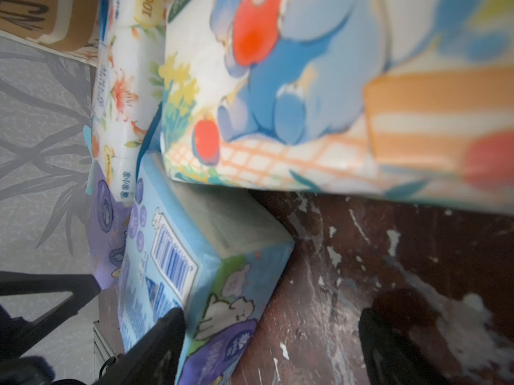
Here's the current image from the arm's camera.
relative position of the blue-white pack located at column 209, row 249 wrt fingertips in gripper coords
Report lengths in centimetres. Roughly is fine. Number only. Positive means left and down and forward.
3, -3, 1
